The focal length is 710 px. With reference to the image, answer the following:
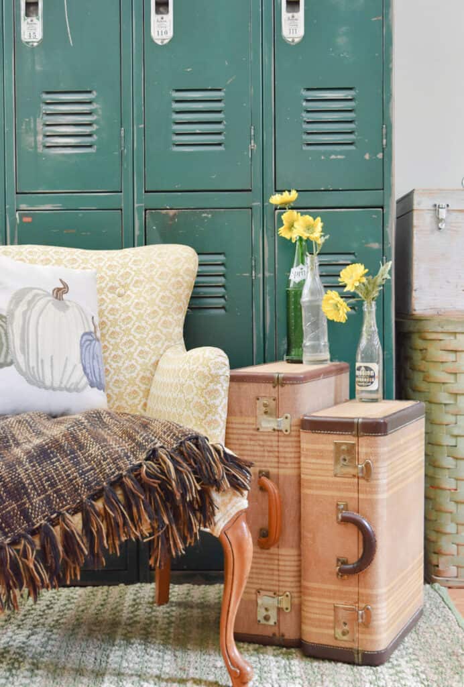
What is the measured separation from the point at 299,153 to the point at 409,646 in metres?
1.30

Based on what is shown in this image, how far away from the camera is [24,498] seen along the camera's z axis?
3.66ft

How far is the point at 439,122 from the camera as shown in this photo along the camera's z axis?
258cm

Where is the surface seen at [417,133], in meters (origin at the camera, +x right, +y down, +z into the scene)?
(0.67, -0.76, 2.59)

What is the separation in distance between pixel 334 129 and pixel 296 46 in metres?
0.26

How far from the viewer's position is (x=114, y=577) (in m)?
1.99

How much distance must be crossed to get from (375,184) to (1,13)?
117 cm

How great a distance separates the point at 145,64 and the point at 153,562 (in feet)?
4.67

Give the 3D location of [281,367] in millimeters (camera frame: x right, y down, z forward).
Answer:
(117, 57, 1671)

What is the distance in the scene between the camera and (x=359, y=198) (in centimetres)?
202

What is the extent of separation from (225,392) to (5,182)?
1036 mm

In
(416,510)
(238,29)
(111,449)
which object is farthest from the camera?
(238,29)

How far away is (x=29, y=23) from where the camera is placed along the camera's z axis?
2031mm

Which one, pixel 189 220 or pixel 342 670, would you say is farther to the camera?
pixel 189 220

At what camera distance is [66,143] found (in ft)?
6.72

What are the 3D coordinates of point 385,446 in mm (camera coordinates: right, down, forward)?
(309, 207, 1435)

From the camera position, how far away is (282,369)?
162 centimetres

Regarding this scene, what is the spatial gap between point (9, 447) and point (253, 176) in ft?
3.73

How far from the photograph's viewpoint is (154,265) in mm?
1867

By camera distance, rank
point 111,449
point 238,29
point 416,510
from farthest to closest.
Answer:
1. point 238,29
2. point 416,510
3. point 111,449

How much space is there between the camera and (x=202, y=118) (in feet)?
6.68

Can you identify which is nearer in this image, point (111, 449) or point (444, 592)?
point (111, 449)
